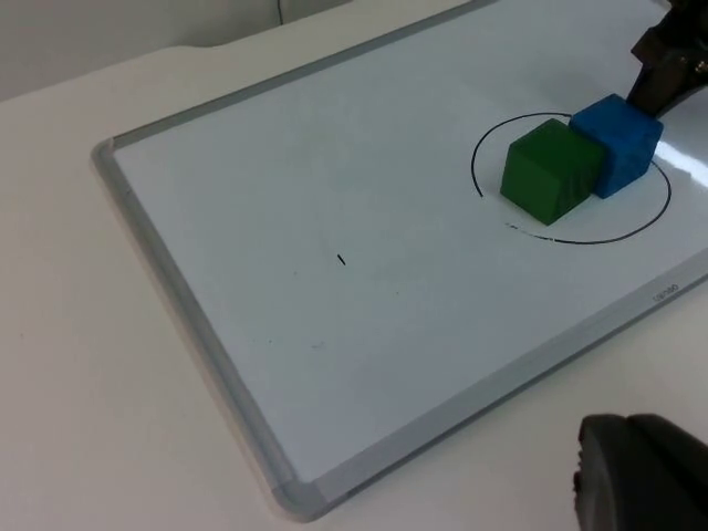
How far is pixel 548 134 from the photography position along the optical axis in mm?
505

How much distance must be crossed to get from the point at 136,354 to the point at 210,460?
10.0 cm

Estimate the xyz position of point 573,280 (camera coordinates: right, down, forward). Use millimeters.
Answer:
(152, 2, 481)

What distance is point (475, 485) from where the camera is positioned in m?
0.39

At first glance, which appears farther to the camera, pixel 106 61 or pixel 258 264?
pixel 106 61

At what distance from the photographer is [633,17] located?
0.70m

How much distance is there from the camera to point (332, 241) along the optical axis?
51.8 centimetres

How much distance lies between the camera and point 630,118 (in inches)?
20.09

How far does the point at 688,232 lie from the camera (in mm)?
504

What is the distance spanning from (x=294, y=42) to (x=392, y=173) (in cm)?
23.0

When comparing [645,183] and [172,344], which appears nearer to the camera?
[172,344]

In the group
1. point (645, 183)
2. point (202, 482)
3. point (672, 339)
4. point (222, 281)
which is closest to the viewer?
point (202, 482)

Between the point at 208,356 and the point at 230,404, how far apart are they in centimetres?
4.2

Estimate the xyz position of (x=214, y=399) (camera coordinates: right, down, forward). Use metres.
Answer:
(-0.093, 0.079, 0.437)

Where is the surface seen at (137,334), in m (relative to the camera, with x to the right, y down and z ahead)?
(-0.153, 0.040, 0.473)

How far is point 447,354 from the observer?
1.469ft

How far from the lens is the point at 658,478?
0.307 feet

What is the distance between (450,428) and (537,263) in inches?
5.82

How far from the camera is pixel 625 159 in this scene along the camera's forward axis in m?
0.50

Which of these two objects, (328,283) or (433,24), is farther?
(433,24)

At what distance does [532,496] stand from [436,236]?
205mm

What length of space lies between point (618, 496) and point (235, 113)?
58.5 cm

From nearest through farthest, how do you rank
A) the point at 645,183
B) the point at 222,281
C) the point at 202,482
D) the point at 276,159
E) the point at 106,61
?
the point at 202,482
the point at 222,281
the point at 645,183
the point at 276,159
the point at 106,61
